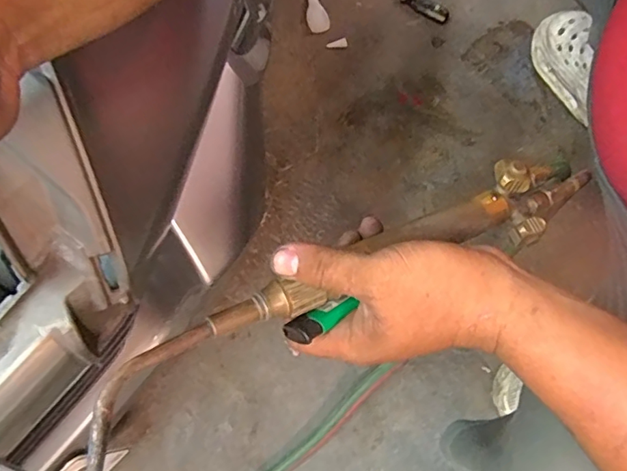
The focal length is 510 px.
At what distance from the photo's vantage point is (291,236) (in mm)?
792

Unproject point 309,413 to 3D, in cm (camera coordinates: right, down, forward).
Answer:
(-0.4, 25.1, 71.7)

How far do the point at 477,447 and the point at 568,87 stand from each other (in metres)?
0.595

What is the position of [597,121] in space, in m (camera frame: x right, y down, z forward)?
(0.237, -0.095, 0.411)

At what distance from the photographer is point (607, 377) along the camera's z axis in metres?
0.239

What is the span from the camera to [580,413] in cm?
24.7

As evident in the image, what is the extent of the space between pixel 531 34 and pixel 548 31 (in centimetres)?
4.7

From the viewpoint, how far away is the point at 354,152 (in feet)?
2.658

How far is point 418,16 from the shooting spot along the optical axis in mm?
853

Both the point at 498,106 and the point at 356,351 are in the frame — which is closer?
the point at 356,351

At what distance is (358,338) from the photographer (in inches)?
11.51

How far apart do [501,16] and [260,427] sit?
2.463 ft

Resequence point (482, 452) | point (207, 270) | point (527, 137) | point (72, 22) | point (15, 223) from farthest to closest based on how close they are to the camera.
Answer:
point (527, 137), point (207, 270), point (482, 452), point (15, 223), point (72, 22)

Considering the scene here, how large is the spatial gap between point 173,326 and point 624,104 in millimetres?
474

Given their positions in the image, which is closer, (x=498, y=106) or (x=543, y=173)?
(x=543, y=173)

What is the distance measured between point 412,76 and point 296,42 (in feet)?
0.655

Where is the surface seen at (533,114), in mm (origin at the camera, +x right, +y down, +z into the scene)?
(348, -191, 790)

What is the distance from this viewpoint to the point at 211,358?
0.747 metres

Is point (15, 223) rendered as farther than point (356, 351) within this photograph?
Yes

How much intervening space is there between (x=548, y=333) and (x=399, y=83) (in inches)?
25.43

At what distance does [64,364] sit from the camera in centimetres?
39.5

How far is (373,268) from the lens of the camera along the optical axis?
26.9cm

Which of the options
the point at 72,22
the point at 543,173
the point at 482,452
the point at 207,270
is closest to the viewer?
the point at 72,22
